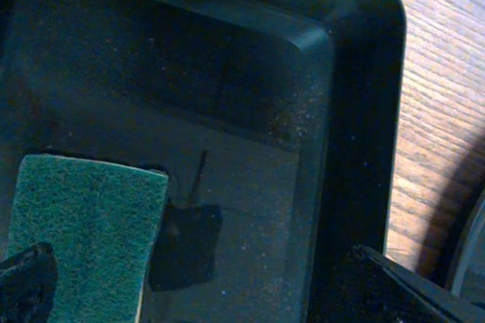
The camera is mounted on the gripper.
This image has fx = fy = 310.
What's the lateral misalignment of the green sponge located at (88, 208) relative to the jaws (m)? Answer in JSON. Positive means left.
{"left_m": 0.043}
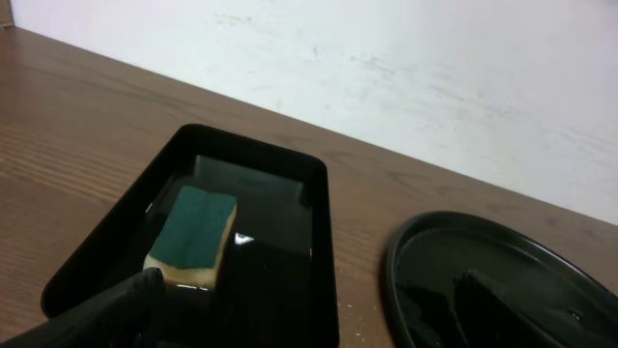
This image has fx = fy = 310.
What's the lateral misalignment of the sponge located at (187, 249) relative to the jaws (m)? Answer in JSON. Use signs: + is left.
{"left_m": 0.100}
